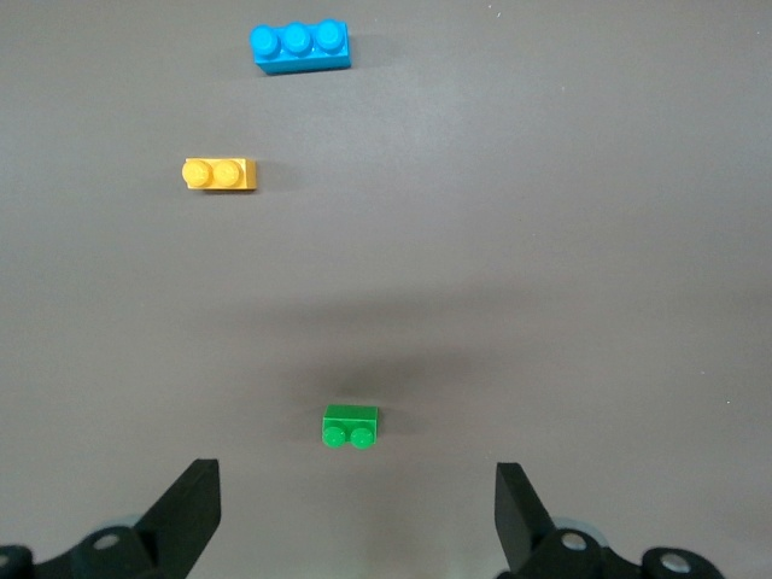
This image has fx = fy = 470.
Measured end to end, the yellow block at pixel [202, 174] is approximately 74 mm.
